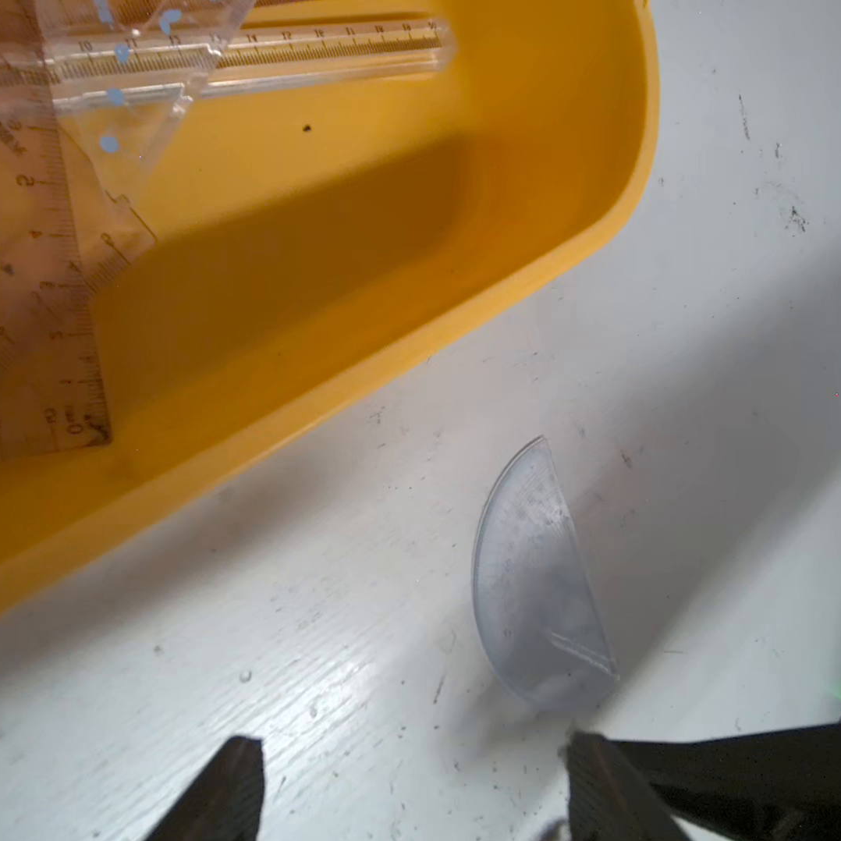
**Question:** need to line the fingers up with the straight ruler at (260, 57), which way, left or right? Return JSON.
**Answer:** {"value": "left"}

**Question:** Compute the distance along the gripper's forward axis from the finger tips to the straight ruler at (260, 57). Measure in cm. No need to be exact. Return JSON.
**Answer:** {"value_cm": 11}

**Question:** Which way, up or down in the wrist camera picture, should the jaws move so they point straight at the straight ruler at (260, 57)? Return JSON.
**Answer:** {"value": "up"}

